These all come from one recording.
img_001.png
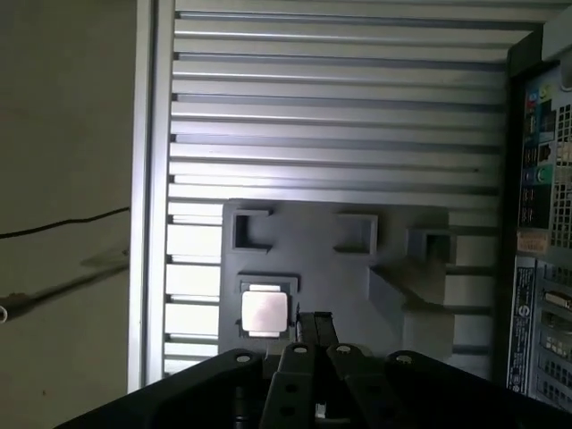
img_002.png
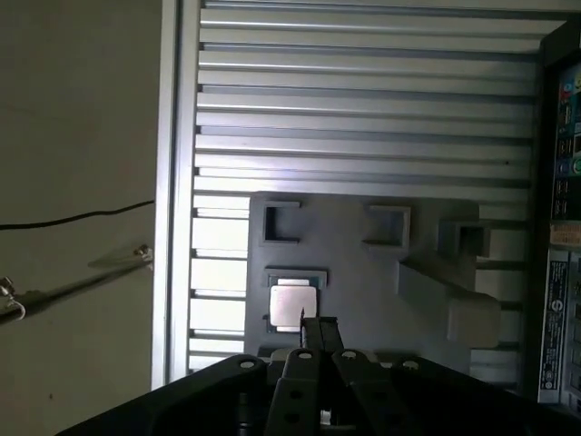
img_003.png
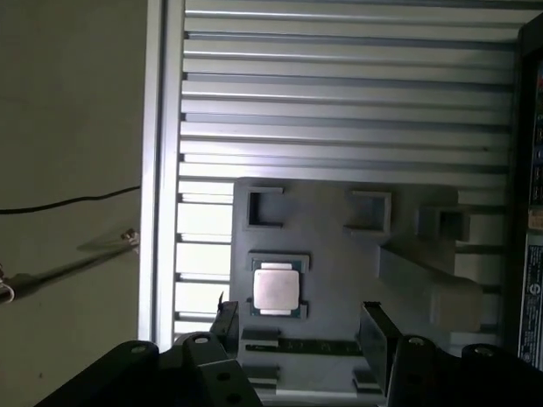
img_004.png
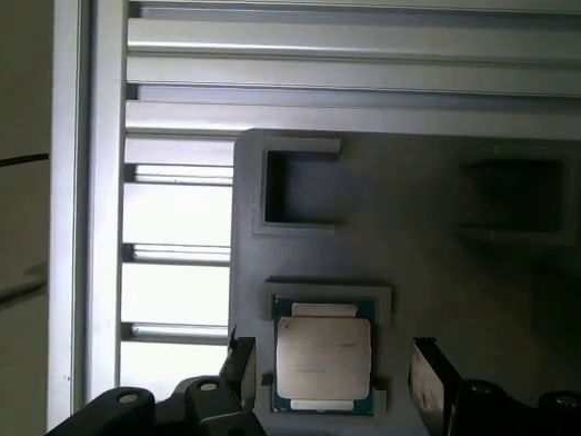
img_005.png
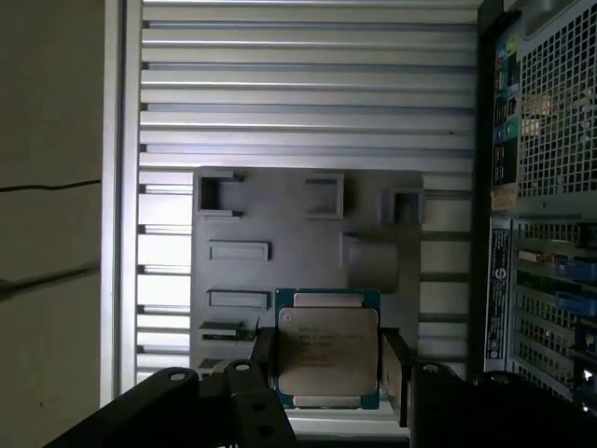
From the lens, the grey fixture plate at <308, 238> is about 35.0 centimeters away.
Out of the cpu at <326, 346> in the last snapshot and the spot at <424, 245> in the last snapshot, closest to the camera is the cpu at <326, 346> in the last snapshot.
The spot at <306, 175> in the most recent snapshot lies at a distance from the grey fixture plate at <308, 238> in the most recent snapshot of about 6.3 centimeters.
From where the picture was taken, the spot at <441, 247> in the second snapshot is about 32.9 centimeters away.
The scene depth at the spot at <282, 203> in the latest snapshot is 35.0 centimeters.
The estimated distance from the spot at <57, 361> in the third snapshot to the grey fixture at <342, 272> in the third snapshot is 129.4 centimeters.
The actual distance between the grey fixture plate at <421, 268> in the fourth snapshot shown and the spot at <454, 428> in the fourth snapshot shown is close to 11.0 centimeters.
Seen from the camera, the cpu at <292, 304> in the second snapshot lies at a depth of 32.7 centimeters.
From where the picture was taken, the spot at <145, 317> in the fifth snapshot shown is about 36.2 centimeters away.
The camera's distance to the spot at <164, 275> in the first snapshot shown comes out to 35.1 centimeters.
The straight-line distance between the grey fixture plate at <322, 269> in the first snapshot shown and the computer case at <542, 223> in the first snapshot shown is 19.1 centimeters.
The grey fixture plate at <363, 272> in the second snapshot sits 34.0 centimeters from the camera.
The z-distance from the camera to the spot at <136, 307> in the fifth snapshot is 36.3 centimeters.
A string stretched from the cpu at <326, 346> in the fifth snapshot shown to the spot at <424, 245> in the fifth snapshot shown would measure 22.7 centimeters.
